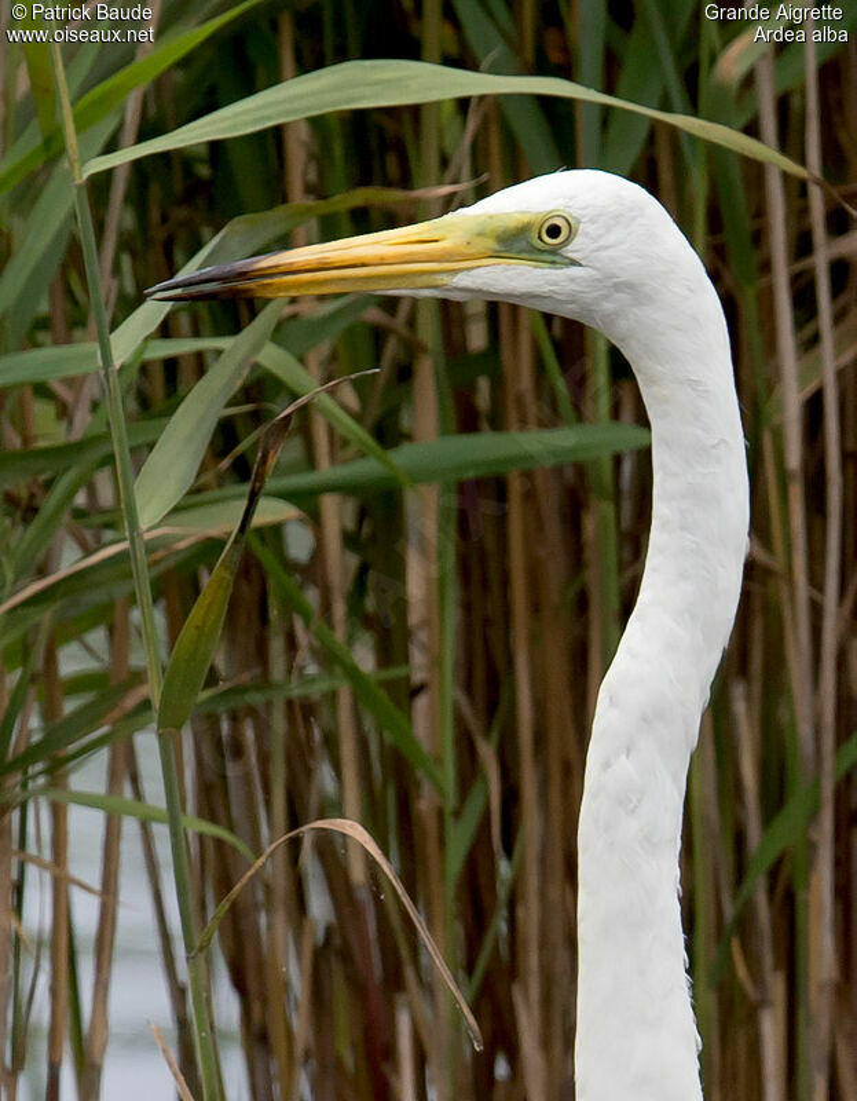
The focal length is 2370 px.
### Looking at this photo, what's the depth of the broad green leaf at pixel (398,94)? (in inches)
34.8

